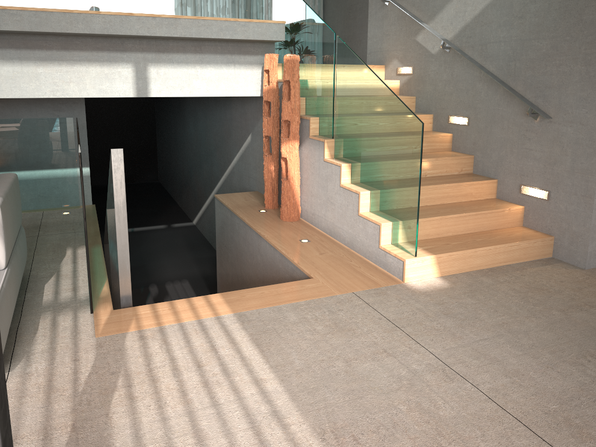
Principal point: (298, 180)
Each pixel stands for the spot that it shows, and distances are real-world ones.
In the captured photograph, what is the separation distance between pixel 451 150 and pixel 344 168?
1.42m

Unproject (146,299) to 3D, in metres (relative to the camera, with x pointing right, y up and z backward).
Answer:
(-2.01, -1.58, -6.83)

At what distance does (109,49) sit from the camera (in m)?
4.93

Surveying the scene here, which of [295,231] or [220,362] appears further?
[295,231]

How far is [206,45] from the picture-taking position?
528 centimetres

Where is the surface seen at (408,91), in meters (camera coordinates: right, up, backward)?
(1.24, 1.00, -5.77)

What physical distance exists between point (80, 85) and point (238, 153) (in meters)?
2.61

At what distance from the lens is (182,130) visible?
10799mm

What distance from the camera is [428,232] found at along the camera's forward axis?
401cm

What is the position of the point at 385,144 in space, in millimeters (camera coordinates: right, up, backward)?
(658, 272, -3861)

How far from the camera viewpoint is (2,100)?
6.10 meters

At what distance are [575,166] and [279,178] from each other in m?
2.96

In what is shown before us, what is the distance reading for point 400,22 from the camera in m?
5.82

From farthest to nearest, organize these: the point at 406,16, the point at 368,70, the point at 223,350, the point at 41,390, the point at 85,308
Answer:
the point at 406,16 → the point at 368,70 → the point at 85,308 → the point at 223,350 → the point at 41,390

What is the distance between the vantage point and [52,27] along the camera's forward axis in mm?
4450

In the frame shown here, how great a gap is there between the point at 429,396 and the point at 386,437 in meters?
0.37

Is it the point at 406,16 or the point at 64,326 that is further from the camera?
the point at 406,16

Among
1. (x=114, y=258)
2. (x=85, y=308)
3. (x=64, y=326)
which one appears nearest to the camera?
(x=64, y=326)

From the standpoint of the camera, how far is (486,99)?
4684mm

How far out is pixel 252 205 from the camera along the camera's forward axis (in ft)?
18.8

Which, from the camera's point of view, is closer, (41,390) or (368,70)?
(41,390)

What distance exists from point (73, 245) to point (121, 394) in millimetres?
2335

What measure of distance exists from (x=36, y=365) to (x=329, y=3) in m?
12.0
